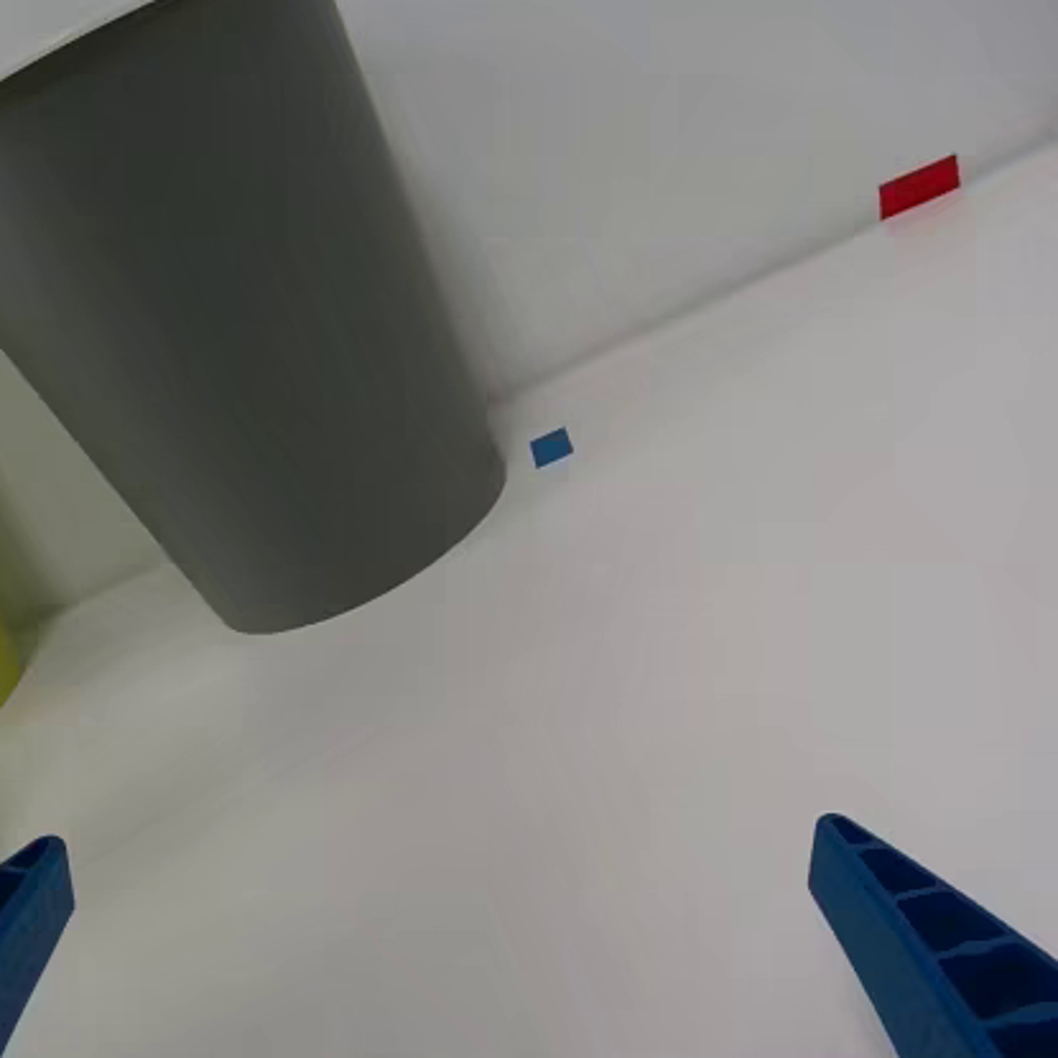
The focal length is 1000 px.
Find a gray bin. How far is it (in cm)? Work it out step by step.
Pixel: (246, 335)
Endpoints: (71, 35), (407, 577)
Apparent span = √((407 - 71)² + (577 - 35)²) = 638 px
True span ≈ 22.8 cm
Depth = focal length · true span / apparent span = 1000 · 22.8 / 638 = 35.7 cm
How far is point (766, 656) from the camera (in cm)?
27.6
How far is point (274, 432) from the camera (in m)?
0.39
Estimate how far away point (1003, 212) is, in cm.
48.3
